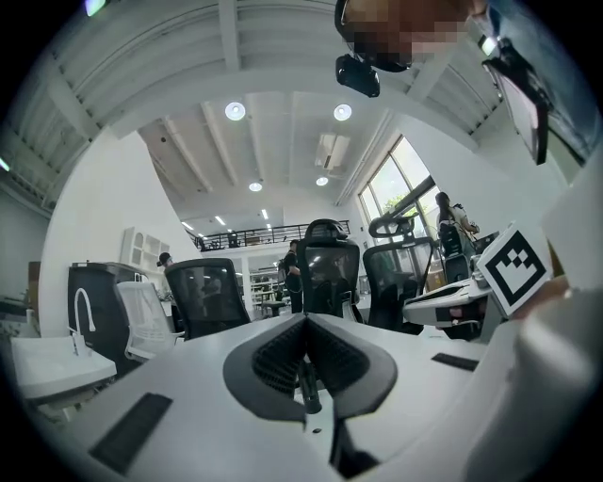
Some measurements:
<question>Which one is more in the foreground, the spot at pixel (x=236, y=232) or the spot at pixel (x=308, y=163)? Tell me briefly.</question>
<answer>Looks like the spot at pixel (x=308, y=163).</answer>
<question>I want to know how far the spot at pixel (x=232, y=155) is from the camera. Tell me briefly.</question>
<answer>It's roughly 4.90 m from the lens.</answer>
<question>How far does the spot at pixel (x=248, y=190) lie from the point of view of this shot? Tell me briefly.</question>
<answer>The spot at pixel (x=248, y=190) sits about 6.16 m away.</answer>
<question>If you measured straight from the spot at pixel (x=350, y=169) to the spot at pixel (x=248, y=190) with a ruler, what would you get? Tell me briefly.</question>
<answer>Looks like 4.54 m.</answer>
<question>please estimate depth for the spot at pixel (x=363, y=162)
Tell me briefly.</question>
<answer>Somewhere near 4.17 m.</answer>
